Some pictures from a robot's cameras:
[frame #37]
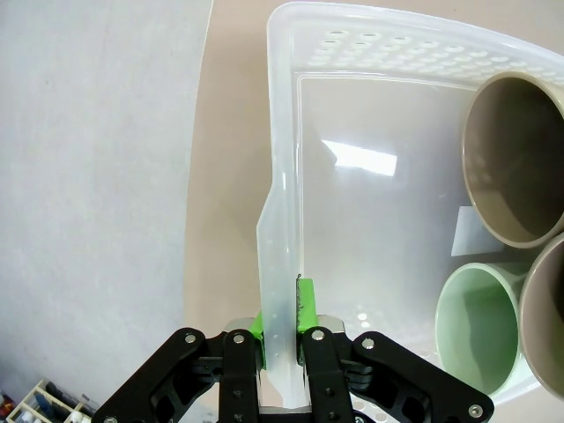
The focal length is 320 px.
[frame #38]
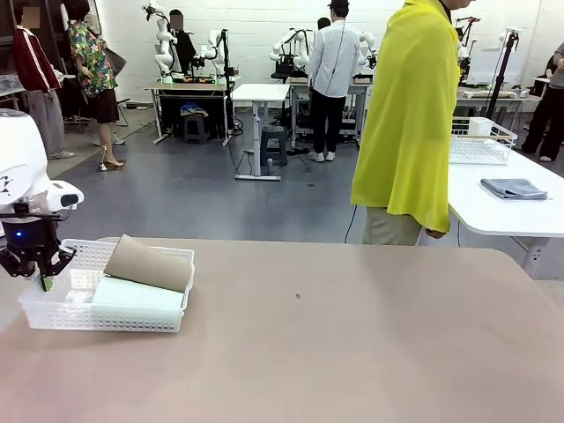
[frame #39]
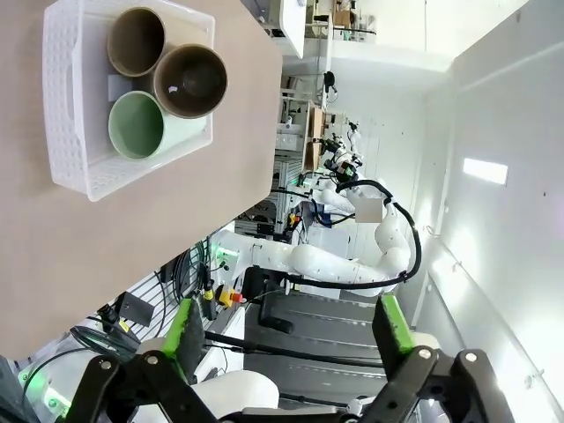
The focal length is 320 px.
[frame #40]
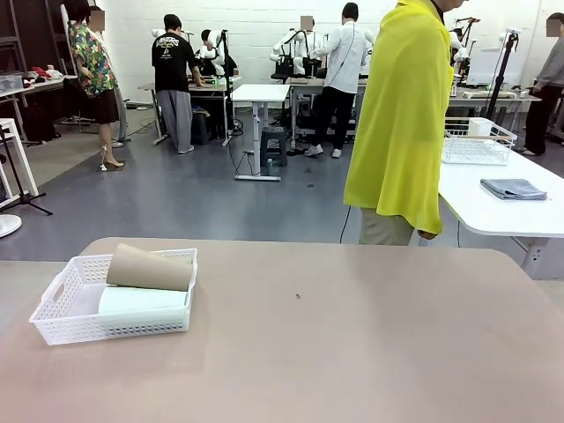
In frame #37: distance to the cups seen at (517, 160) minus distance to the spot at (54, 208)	-125.1 centimeters
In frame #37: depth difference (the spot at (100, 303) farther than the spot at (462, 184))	135.8 centimeters
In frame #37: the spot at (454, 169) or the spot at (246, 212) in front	the spot at (454, 169)
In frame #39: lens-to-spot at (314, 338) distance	403.0 centimeters
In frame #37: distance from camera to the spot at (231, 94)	21.7 centimeters
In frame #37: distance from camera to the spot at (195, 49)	107.8 centimeters
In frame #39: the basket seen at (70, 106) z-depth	24.3 centimeters
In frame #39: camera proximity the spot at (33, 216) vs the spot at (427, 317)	the spot at (33, 216)
